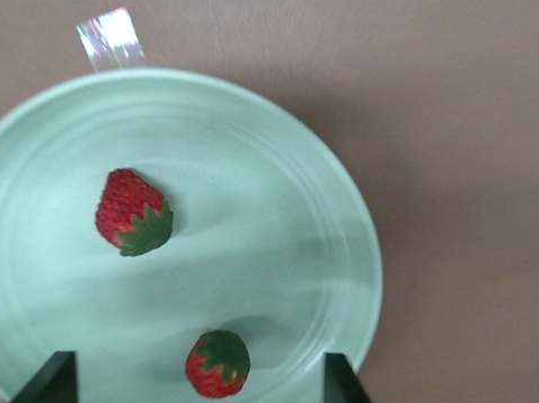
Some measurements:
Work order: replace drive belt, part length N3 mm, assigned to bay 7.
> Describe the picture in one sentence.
Two red strawberries with green tops sit on a pale green plate on a brown surface, with dark gripper fingers at the bottom edge.
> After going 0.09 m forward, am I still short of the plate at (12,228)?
no
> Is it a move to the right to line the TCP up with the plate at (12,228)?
no
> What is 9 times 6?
9 times 6 is 54.
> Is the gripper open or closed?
The gripper is open.
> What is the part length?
The part length is N3 mm.
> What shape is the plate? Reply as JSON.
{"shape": "round"}
